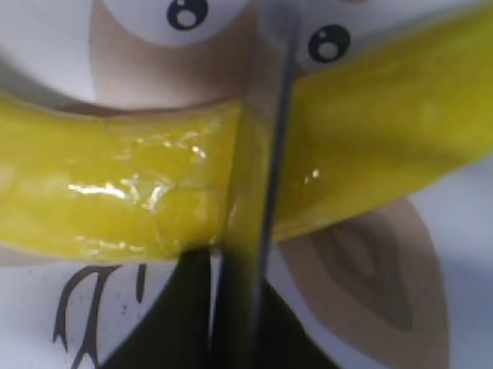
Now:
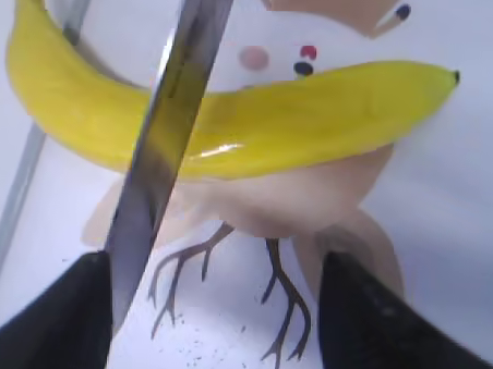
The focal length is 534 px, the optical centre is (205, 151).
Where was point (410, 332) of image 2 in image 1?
on the gripper
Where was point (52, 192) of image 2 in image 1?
out of view
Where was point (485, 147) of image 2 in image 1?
out of view
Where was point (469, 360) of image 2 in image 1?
on the gripper
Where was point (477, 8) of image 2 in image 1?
out of view
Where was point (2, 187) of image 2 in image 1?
out of view
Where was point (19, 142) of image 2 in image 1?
out of view
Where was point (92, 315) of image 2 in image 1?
on the gripper
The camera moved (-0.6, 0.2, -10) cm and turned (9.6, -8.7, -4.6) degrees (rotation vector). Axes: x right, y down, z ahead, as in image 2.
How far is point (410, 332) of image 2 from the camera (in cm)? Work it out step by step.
Same point in image 1: it moves with the camera, so can't triangulate
Depth by eye: about 8.5 cm
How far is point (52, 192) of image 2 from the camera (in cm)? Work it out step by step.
Same point in image 1: out of view, so can't triangulate
Depth by eye: about 24.2 cm
